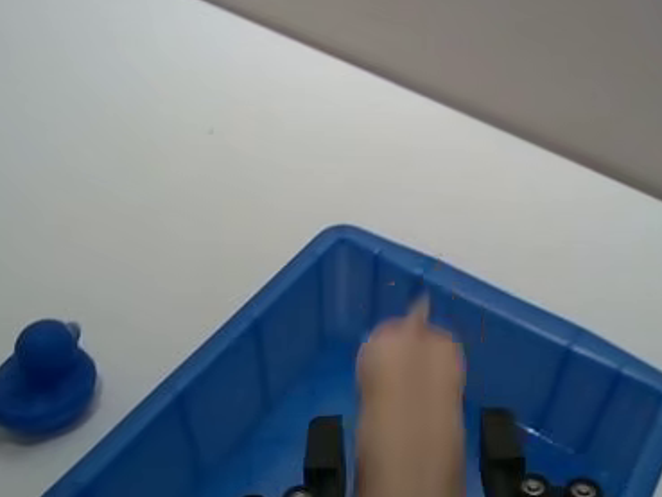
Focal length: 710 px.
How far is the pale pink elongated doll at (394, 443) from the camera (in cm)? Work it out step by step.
Real size ≈ 2.6 cm
Opposite edges: (356, 443), (463, 443)
Apparent size = 463 - 356 = 107 px
Distance = focal length · real size / apparent size = 710 · 2.6 / 107 = 17.3 cm
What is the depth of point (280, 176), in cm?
47.8
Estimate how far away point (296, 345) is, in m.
0.343
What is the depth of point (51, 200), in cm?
45.0
